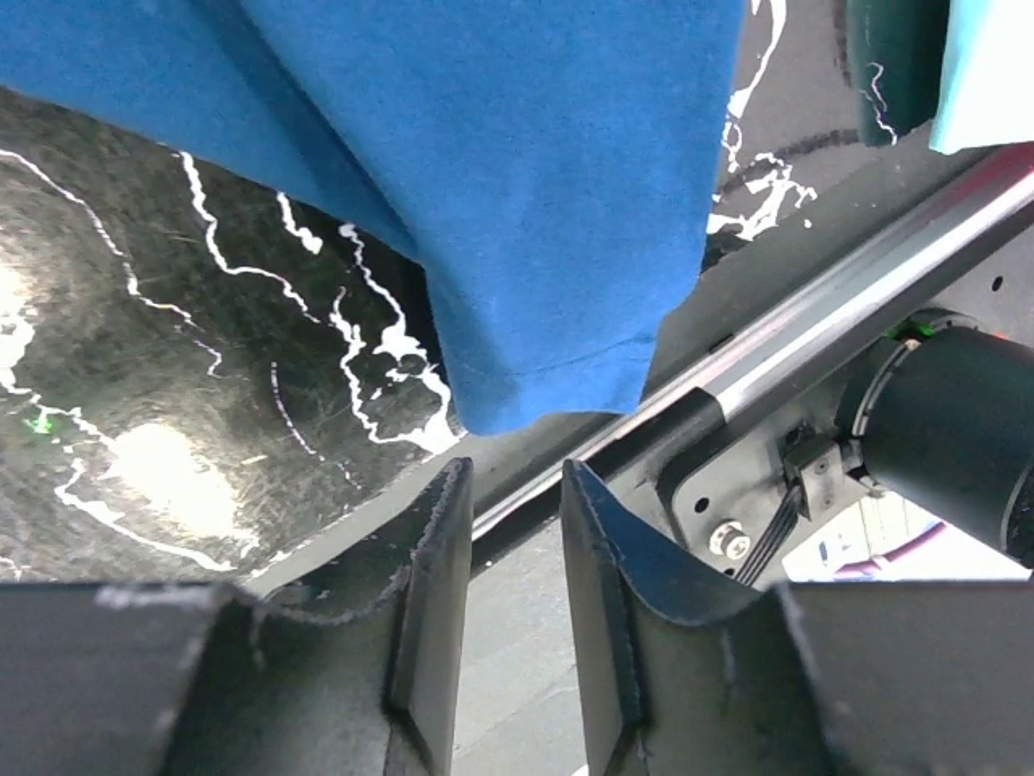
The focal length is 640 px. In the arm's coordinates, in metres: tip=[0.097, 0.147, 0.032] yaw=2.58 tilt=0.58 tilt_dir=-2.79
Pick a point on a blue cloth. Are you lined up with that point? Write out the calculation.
Blue cloth: at (525, 146)
Going straight down, the gripper lands at: (486, 437)
Error right in the image: about 0.009 m
Error up in the image: about 0.072 m
Image right, in the arm's axes = (cos(yaw), sin(yaw)) = (cos(2.58), sin(2.58)) = (-0.846, 0.533)
Image up, in the arm's axes = (-sin(yaw), cos(yaw)) = (-0.533, -0.846)
Move = error right * image right + error up * image up = 0.009 * (-0.846, 0.533) + 0.072 * (-0.533, -0.846) = (-0.046, -0.056) m
Goal = tip + move = (0.097, 0.147) + (-0.046, -0.056) = (0.051, 0.091) m
Distance to move = sqrt((-0.046)^2 + (-0.056)^2) = 0.072 m
Lined up (within 0.02 m)? 0.072 >= 0.02, so no
